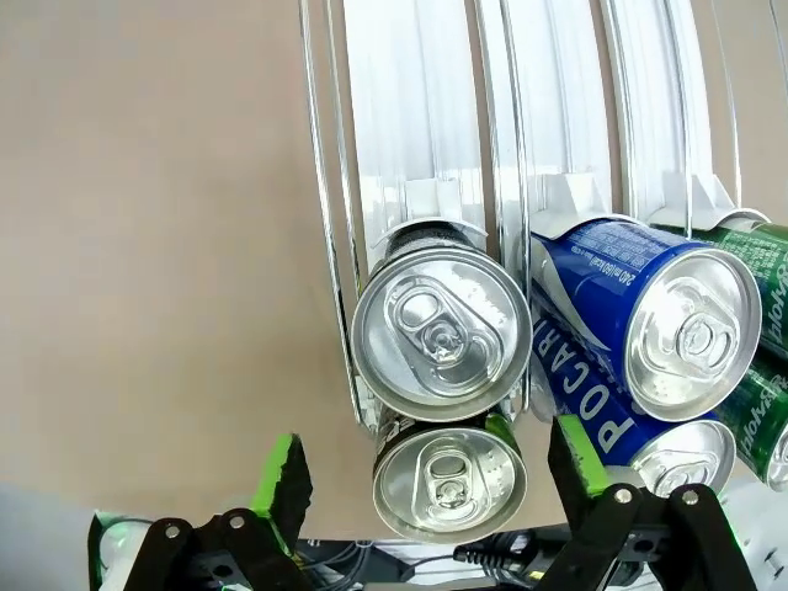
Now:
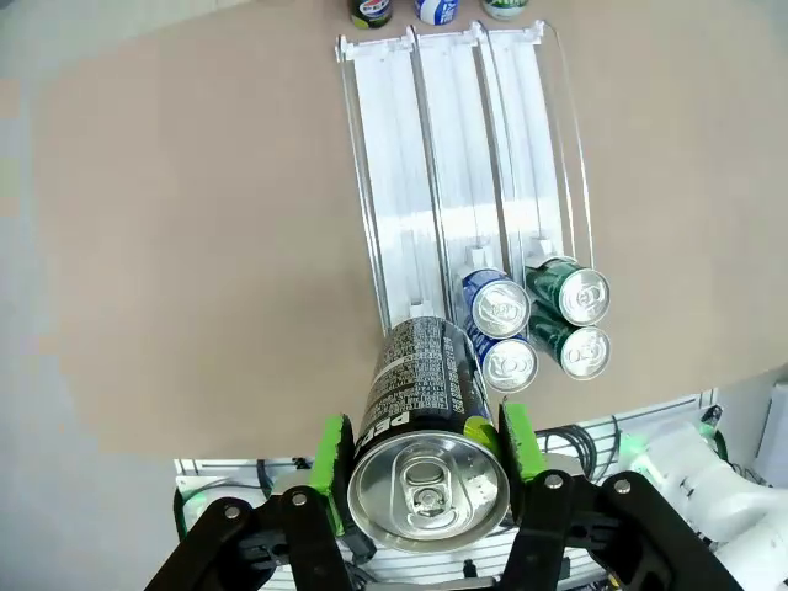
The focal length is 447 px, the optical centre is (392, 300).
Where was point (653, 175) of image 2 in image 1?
out of view
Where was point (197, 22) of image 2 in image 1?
out of view
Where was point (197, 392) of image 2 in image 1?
[62, 415]
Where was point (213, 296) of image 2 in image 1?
[66, 259]
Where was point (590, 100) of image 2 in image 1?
out of view
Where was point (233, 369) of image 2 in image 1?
[103, 388]
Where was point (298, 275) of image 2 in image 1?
[196, 221]
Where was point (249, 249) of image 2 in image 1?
[116, 172]
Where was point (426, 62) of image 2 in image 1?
out of view
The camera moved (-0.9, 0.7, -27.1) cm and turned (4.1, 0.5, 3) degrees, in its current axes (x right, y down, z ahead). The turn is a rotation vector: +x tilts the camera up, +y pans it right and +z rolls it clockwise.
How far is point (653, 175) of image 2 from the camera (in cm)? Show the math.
In image 1: out of view, so can't triangulate
Estimated depth ≈ 48.3 cm
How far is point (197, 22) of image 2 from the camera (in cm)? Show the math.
In image 1: out of view, so can't triangulate
Estimated depth ≈ 45.0 cm
